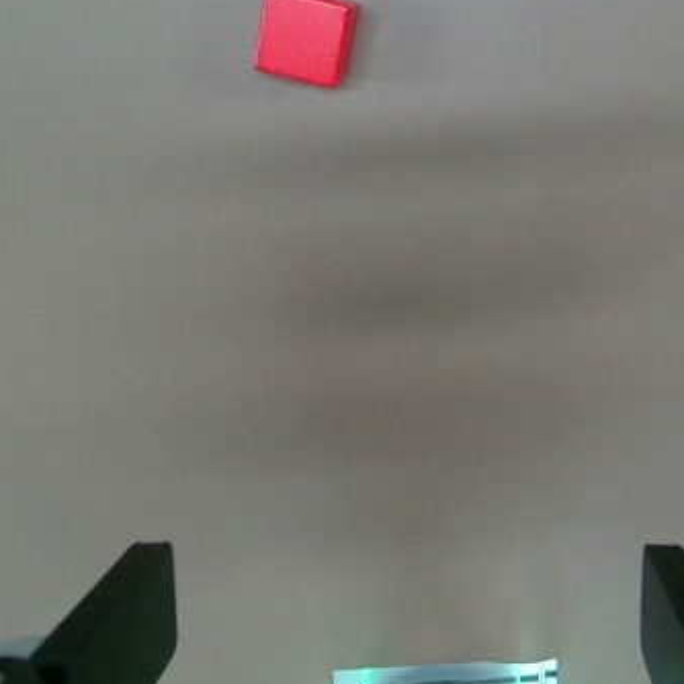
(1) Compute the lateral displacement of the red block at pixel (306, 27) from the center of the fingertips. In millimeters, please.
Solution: Left: 79 mm
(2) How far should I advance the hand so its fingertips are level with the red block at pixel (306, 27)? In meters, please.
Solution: 0.306 m
